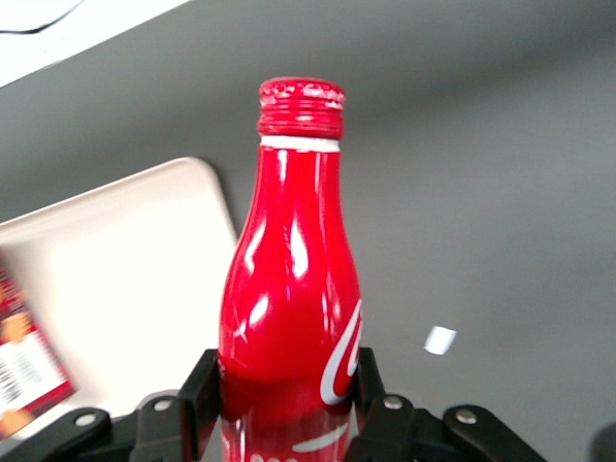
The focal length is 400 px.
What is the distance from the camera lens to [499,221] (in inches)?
15.50

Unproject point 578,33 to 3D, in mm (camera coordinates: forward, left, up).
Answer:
(367, -252, 184)

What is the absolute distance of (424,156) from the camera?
15.71 inches

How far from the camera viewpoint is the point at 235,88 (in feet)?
1.393

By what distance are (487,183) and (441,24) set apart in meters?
0.162

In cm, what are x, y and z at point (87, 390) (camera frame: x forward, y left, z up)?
(48.9, 27.4, -19.8)

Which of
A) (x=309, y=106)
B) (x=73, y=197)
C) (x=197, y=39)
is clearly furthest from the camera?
(x=73, y=197)

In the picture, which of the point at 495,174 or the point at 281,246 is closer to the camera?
the point at 281,246

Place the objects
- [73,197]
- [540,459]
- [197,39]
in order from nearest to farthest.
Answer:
1. [540,459]
2. [197,39]
3. [73,197]

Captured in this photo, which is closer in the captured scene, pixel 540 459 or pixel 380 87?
pixel 540 459

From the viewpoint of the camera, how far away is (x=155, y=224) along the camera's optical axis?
45.4cm

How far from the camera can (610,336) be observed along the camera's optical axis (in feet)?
1.269

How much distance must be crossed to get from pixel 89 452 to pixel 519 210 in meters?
0.400

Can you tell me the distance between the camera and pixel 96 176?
1.508ft

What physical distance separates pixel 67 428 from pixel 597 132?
0.455m

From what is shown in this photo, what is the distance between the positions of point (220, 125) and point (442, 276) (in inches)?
11.21

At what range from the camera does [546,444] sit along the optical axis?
0.405 meters

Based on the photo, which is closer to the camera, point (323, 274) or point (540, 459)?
point (540, 459)

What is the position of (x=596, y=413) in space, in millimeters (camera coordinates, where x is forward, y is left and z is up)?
(395, -290, -183)

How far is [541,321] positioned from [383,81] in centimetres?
28.9

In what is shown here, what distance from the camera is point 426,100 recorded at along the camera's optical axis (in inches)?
15.51

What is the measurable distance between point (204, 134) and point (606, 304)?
1.460 feet

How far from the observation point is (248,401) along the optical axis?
0.125 m
